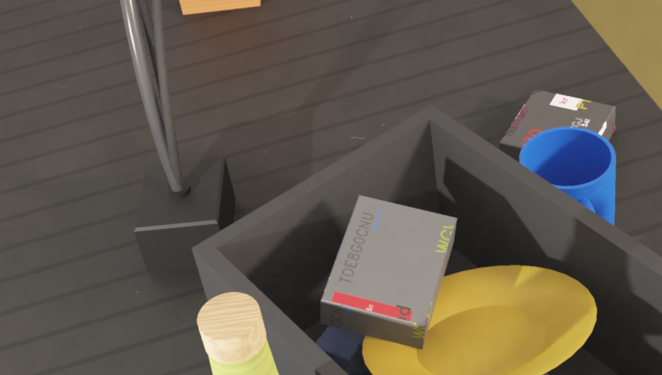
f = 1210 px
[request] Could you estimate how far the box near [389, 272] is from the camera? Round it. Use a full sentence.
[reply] In camera coordinates, the box near [389, 272] has a depth of 0.74 m.
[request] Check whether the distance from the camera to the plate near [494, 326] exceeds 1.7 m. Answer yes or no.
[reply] No.
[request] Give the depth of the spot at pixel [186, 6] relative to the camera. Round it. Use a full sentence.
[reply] The estimated depth of the spot at pixel [186, 6] from the camera is 1.19 m.
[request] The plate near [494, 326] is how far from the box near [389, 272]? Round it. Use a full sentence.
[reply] Measured in 3D, the distance from the box near [389, 272] to the plate near [494, 326] is 0.07 m.
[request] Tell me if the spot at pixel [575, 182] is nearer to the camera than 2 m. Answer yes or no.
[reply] Yes.
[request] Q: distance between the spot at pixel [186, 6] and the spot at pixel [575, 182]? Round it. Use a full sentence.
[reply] Going straight from the spot at pixel [186, 6] to the spot at pixel [575, 182] covers 0.47 m.
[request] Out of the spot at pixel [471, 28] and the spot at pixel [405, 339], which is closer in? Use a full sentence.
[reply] Weighing the spot at pixel [471, 28] against the spot at pixel [405, 339] for camera distance, the nearer is the spot at pixel [405, 339].
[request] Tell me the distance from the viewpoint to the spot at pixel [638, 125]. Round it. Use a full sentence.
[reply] In camera coordinates, the spot at pixel [638, 125] has a depth of 0.98 m.
